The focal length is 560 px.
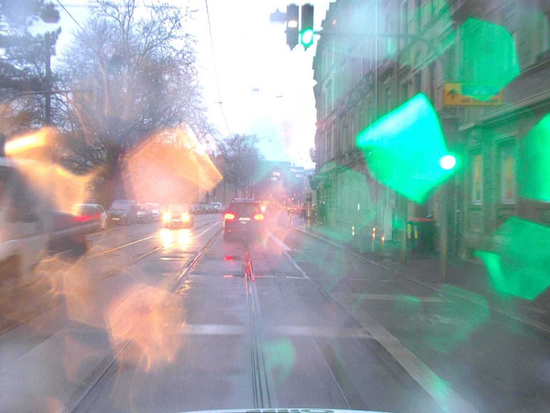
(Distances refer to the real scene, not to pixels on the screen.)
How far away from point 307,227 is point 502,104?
2646cm

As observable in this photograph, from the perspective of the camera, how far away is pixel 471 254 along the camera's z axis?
667 inches

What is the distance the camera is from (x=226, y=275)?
40.8 ft

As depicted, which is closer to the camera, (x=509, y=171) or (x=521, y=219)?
(x=521, y=219)

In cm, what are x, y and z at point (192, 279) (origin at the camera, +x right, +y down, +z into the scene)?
(-170, 144, 1145)

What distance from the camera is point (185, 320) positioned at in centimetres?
743

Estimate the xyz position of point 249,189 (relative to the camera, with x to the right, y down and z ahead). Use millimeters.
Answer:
(-1104, -706, 23726)

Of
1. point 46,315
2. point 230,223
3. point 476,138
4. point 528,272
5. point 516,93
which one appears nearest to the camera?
point 46,315

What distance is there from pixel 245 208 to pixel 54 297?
15176 millimetres

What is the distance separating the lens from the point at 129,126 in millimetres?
37256

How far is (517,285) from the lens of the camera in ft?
37.9

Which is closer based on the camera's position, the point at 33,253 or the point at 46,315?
the point at 46,315

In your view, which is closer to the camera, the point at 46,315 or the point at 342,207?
the point at 46,315

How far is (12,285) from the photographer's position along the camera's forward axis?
25.0 ft

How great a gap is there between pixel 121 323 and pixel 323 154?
136 feet

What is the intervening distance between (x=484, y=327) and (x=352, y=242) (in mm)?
10776

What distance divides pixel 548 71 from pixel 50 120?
87.1 feet

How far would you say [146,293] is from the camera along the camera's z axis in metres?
9.53

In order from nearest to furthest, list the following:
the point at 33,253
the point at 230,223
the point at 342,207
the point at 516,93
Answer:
1. the point at 33,253
2. the point at 516,93
3. the point at 230,223
4. the point at 342,207

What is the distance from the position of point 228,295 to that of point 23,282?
3.28 m

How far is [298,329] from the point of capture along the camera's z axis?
7049 mm

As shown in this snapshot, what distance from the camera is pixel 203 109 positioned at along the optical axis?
2155 inches

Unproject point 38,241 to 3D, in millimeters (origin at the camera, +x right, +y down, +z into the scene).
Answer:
(-3673, 519, 8528)
